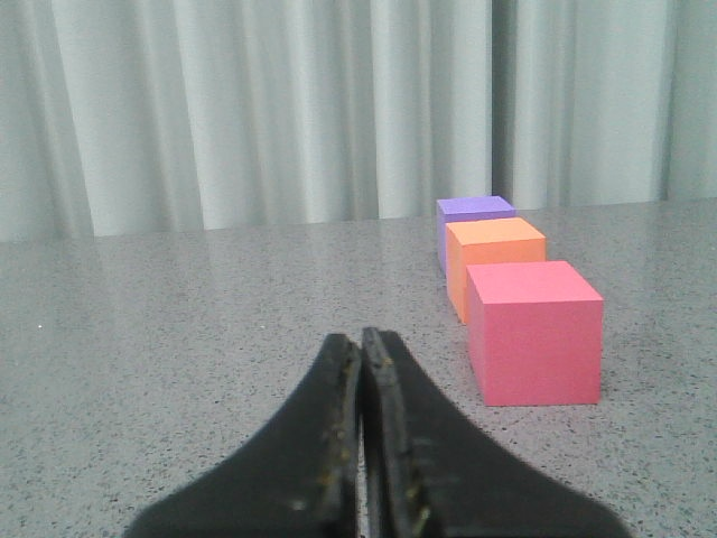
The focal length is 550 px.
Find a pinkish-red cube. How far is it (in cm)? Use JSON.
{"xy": [533, 311], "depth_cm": 27.9}
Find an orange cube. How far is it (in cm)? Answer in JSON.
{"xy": [499, 240], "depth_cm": 37.8}
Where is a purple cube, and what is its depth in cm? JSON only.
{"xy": [452, 210], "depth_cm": 48.0}
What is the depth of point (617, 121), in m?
0.685
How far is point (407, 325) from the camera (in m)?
0.398
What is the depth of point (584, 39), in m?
0.668
